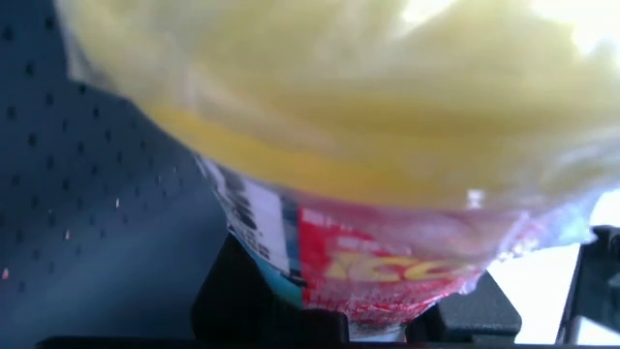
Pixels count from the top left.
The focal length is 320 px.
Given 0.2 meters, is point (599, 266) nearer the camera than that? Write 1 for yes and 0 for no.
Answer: 0
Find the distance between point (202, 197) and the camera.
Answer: Somewhere near 0.38 meters.
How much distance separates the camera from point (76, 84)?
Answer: The depth is 0.25 meters.
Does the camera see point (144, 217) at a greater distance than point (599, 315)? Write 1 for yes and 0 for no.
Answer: 0
